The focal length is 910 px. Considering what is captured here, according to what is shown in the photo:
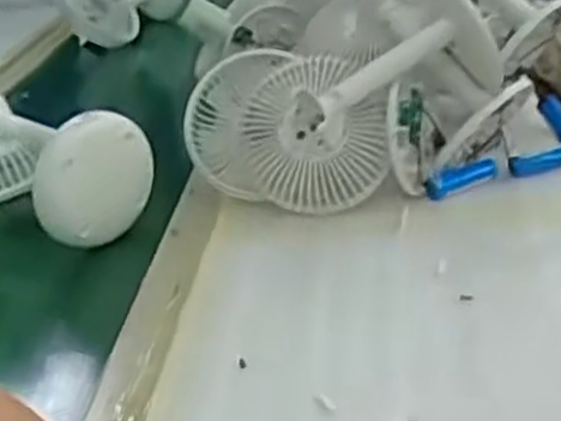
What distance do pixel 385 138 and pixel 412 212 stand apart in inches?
2.52

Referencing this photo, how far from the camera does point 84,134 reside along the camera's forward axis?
0.725m

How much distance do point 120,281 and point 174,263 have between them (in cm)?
9.1

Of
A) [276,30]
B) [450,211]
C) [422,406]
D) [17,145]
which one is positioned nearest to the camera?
[422,406]

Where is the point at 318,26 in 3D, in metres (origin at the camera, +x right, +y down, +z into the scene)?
(0.035, -0.171, 0.843)

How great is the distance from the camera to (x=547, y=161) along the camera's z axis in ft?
2.510

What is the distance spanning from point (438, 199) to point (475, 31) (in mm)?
140

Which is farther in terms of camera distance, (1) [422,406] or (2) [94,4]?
(2) [94,4]

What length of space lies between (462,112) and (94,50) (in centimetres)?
75.0

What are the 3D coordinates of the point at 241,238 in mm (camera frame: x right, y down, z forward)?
(-32, 23, 760)

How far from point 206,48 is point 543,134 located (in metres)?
0.448

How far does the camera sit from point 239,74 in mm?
796

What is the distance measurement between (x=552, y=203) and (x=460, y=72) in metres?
0.137

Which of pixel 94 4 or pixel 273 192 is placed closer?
pixel 273 192

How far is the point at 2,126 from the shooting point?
32.43 inches

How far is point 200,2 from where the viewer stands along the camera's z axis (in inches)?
42.78

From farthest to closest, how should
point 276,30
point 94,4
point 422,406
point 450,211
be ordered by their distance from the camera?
point 94,4 > point 276,30 > point 450,211 > point 422,406

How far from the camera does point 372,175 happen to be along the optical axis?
2.404 feet

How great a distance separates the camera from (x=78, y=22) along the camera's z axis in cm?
144.0

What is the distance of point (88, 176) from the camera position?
73.2 cm

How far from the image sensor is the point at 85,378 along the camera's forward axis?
808 millimetres

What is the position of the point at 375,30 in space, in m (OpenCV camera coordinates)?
(0.082, -0.155, 0.778)

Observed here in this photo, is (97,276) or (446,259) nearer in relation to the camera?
(446,259)
